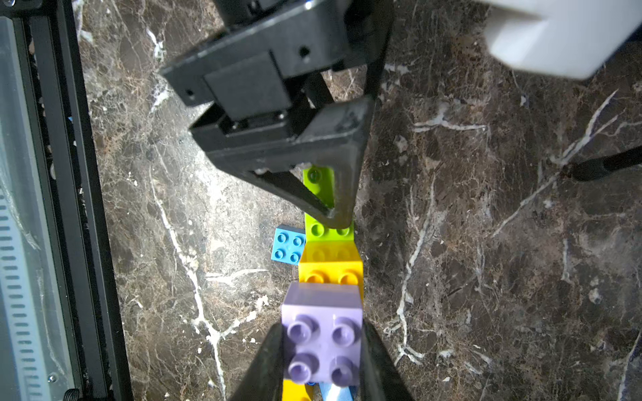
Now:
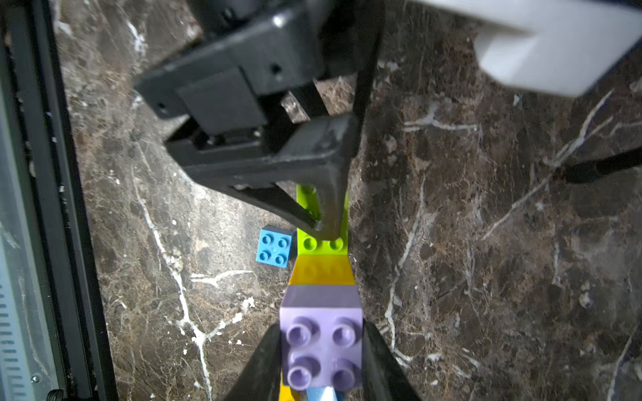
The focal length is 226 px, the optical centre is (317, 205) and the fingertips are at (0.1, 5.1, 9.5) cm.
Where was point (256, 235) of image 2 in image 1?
[270, 234]
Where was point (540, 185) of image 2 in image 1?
[548, 183]
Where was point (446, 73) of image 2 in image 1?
[454, 75]
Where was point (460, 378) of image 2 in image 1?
[472, 374]
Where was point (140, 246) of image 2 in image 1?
[157, 246]
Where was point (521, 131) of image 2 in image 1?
[528, 131]
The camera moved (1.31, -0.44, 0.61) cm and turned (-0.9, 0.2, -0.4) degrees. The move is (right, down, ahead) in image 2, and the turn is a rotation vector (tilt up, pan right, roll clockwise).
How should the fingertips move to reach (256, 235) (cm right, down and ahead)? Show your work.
In image 1: (270, 234)
Lens distortion: small
Corrected for the turn = (270, 234) rotated by (0.9, -0.2, 0.4) degrees = (269, 230)
Parallax in x = 269 - 256 = 13 px
Pixels from centre = 269 - 317 = -48 px
Depth = (focal length * move right - pixels from centre * move ahead) / parallax = (226 * 1.31 - (-48) * 0.61) / 13 = (296.06 - (-29.28)) / 13 = 325.34 / 13 = 25.0 cm
Right of the camera: about -6.8 cm
Down from the camera: about 3.0 cm
From the fingertips = (right, down, depth) - fingertips = (-6.8, 3.0, 25.0) - (0.1, 5.1, 9.5) = (-6.9, -2.1, 15.5) cm
Between the fingers? no
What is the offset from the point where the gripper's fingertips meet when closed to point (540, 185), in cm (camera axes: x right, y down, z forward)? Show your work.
In image 1: (548, 183)
Lens distortion: small
Corrected for the turn = (548, 183) rotated by (0.9, -0.2, 0.4) degrees = (547, 181)
Parallax in x = 547 - 540 = 7 px, too small to triangulate
Estimated depth: about 22.4 cm
Right of the camera = (x - centre x) * depth / focal length = (540 - 317) * 22.4 / 226 = 22.1 cm
Down from the camera = (y - centre y) * depth / focal length = (185 - 205) * 22.4 / 226 = -2.0 cm
From the fingertips = (right, down, depth) - fingertips = (22.1, -2.0, 22.4) - (0.1, 5.1, 9.5) = (22.0, -7.1, 12.9) cm
Between the fingers? no
